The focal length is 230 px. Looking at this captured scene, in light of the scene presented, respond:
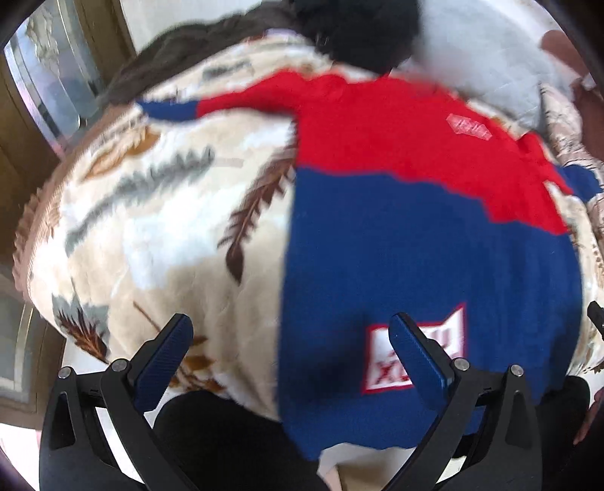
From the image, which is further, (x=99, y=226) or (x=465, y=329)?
(x=99, y=226)

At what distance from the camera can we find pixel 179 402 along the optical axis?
0.415ft

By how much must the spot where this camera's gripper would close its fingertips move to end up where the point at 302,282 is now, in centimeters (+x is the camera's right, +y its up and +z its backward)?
(0.8, 1.2, -2.0)

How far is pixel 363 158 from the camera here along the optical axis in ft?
0.68

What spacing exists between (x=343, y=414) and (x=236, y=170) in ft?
0.75

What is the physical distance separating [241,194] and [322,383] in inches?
6.54

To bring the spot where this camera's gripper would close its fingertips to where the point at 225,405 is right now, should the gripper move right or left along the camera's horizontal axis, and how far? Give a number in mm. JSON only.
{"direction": "left", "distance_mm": 44}

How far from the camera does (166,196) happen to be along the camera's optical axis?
20.7 centimetres

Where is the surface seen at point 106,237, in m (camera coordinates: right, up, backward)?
(-0.193, 0.010, -0.188)

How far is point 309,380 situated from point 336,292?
0.196 feet

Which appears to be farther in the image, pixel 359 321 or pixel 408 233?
pixel 408 233

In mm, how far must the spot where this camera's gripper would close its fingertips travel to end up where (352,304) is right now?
42

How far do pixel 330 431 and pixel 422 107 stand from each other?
16.93 inches

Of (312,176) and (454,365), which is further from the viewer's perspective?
(312,176)

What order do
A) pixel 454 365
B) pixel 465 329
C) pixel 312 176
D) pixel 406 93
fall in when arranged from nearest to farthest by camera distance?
pixel 454 365 < pixel 465 329 < pixel 312 176 < pixel 406 93

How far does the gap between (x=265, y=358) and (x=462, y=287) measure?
153 millimetres

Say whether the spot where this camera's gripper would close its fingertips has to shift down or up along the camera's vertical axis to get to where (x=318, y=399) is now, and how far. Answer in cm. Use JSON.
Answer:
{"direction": "down", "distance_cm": 6.1}

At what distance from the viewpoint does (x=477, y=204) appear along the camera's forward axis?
183mm

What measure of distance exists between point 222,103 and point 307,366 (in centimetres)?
31.0

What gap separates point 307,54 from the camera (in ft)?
1.47

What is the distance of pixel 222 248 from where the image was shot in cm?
17.5

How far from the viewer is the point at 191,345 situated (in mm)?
145

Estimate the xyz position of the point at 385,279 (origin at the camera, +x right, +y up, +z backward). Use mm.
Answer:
(65, -22, -148)

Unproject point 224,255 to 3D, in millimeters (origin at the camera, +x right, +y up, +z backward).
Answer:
(-50, -7, -172)

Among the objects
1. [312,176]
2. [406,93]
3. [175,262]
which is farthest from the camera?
[406,93]

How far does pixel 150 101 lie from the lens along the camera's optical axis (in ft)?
1.04

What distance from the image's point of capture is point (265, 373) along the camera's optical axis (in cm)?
13.5
